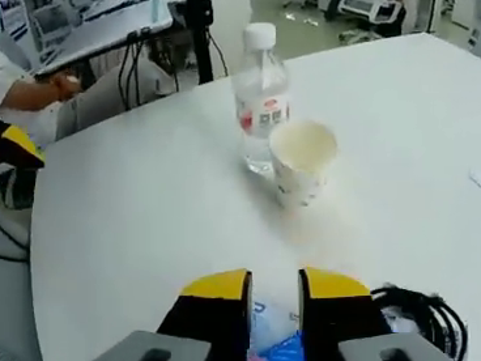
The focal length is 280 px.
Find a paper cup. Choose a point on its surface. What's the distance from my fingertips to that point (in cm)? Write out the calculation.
Where the fingertips would meet: pixel (291, 259), depth ≈ 12.8 cm
Paper cup: pixel (302, 147), depth ≈ 26.5 cm
Ahead = object depth − fingertip depth = 26.5 − 12.8 = 13.7 cm
Right of the fingertips ≈ 2.1 cm
Down from the fingertips ≈ -5.5 cm
Distance = √(ahead² + right² + down²) = √(13.7² + 2.1² + (-5.5)²) = 14.9 cm
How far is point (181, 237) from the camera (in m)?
0.271
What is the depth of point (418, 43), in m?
0.736
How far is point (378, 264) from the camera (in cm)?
23.8
